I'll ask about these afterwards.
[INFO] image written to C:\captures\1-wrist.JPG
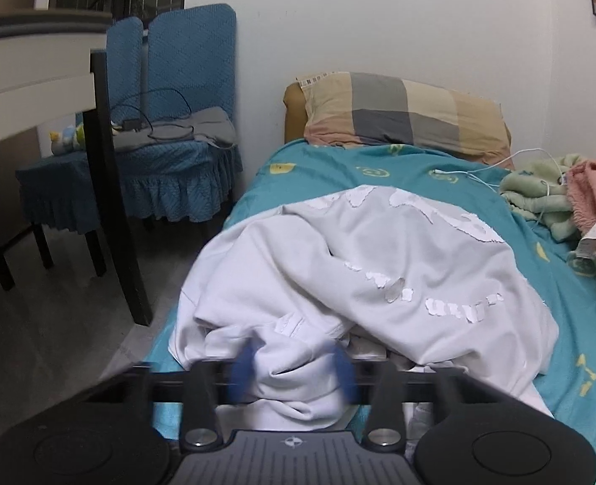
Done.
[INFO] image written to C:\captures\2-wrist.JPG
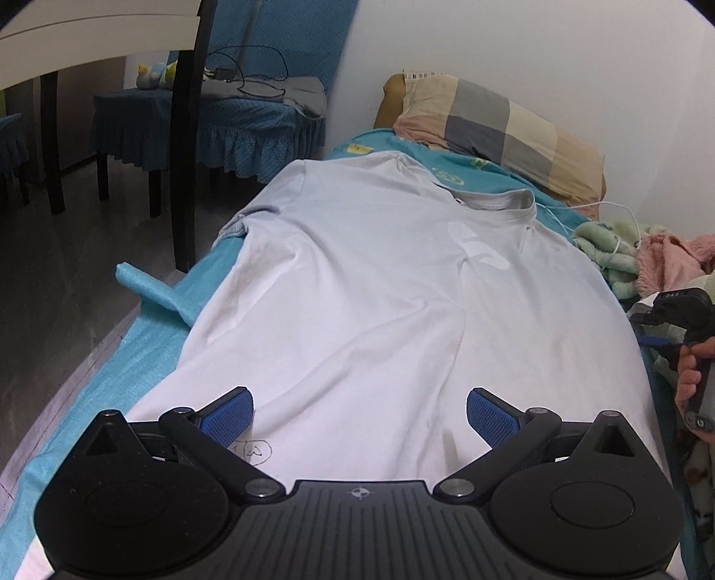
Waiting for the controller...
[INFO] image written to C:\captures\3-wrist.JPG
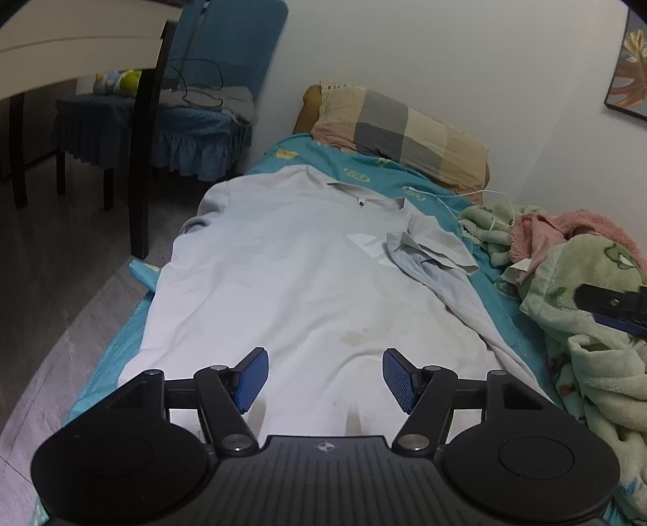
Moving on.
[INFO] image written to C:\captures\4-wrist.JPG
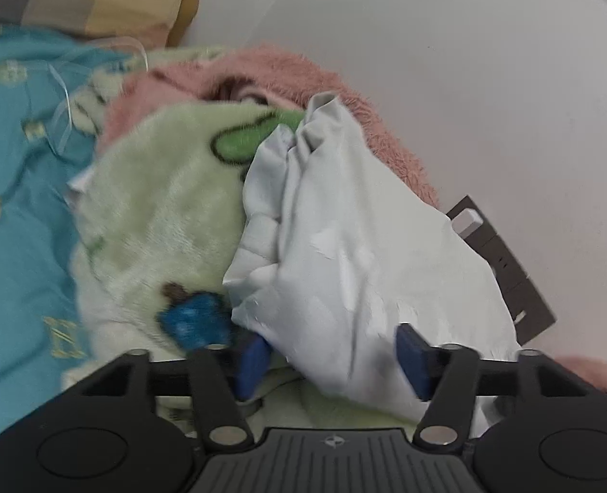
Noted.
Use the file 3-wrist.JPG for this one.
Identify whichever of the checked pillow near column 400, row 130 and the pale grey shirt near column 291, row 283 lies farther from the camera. the checked pillow
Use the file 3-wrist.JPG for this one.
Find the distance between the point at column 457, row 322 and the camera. 39 cm
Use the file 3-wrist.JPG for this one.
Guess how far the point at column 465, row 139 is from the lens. 103 cm
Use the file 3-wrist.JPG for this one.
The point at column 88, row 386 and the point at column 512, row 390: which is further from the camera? the point at column 88, row 386
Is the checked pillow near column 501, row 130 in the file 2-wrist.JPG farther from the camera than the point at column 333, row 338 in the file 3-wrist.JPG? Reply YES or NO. YES
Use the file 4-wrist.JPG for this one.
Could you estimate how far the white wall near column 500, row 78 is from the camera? 53 cm
